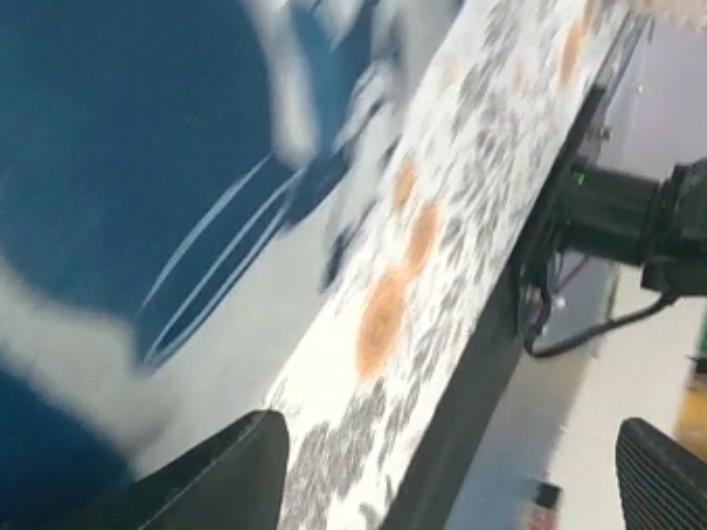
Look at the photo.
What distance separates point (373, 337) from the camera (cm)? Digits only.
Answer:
30.4
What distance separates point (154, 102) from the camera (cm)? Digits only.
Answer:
12.9
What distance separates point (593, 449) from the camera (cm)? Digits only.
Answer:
277.1
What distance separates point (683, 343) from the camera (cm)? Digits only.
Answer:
296.3
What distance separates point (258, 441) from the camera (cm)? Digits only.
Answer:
13.2
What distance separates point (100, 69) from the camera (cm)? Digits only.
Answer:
11.8
